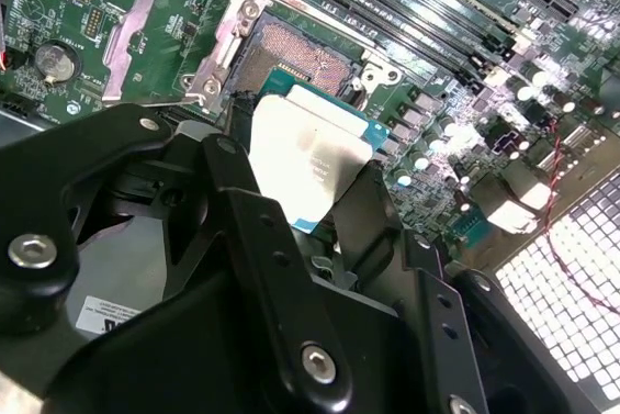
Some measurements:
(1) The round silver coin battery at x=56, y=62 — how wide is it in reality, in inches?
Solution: 0.9 in
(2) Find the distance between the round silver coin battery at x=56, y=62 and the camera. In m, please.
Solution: 0.226 m
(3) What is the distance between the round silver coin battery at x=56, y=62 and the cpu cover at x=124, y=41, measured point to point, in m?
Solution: 0.038 m
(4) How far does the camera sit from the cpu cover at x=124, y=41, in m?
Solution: 0.223 m
